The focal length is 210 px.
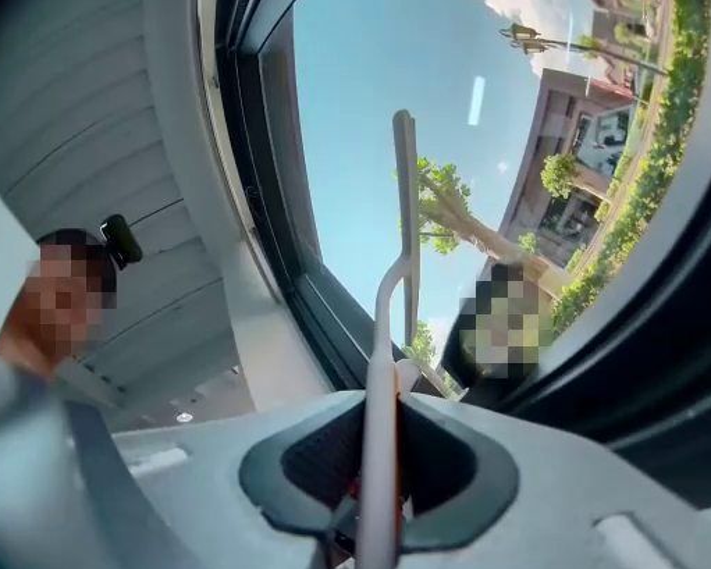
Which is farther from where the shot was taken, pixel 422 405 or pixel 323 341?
pixel 323 341

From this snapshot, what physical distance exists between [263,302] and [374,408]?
843 millimetres

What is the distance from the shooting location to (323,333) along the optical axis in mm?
636

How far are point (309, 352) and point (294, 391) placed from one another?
0.434 ft

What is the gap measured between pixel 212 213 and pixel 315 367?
1.16 metres

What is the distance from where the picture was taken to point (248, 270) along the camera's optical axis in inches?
39.64

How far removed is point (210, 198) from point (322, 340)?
1120 mm

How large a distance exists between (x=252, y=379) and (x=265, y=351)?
102mm

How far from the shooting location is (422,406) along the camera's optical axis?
0.265 feet

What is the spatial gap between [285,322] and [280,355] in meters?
0.14

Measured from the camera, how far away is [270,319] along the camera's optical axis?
0.78m

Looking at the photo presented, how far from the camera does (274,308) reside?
2.672 ft

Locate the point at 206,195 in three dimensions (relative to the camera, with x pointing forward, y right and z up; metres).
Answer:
(1.090, -0.887, 0.519)

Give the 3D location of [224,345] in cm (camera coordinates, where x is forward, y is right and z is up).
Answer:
(193.1, -131.4, -59.5)

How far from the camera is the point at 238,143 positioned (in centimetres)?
46.0

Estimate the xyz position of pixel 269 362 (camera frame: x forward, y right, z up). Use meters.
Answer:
(0.650, -0.284, -0.249)

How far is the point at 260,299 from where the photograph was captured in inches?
33.63

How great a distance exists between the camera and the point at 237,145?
46.3 centimetres

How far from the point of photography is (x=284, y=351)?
676 millimetres
